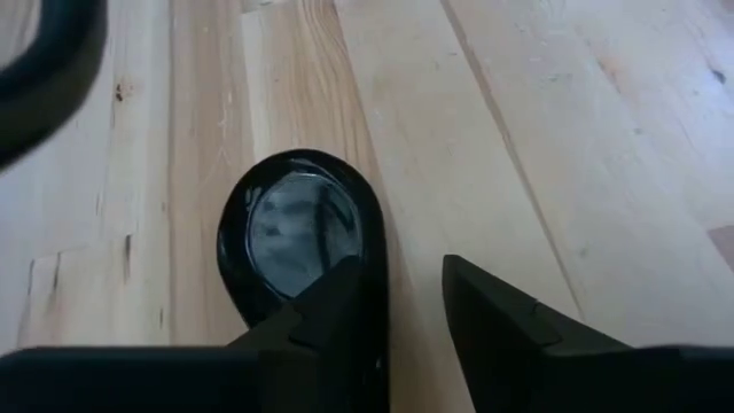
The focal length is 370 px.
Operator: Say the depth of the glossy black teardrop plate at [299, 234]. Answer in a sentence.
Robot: Looking through the camera, the glossy black teardrop plate at [299, 234] is about 113 millimetres away.
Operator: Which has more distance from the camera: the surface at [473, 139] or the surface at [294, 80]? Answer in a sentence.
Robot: Checking the surface at [294, 80] against the surface at [473, 139], the farther from the camera turns out to be the surface at [294, 80].
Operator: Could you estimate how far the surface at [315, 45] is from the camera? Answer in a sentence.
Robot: The surface at [315, 45] appears at a camera distance of 159 millimetres.
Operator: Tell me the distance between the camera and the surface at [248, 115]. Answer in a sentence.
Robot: From the lens, the surface at [248, 115] is about 149 millimetres away.
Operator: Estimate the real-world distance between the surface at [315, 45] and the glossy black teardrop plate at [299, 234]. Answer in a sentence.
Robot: A string stretched from the surface at [315, 45] to the glossy black teardrop plate at [299, 234] would measure 91 millimetres.
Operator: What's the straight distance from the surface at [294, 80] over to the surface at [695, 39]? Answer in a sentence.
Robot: A string stretched from the surface at [294, 80] to the surface at [695, 39] would measure 151 millimetres.
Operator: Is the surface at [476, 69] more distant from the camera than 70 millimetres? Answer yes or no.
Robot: yes
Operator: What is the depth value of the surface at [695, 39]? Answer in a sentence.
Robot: Relative to the camera, the surface at [695, 39] sits at a depth of 133 millimetres.
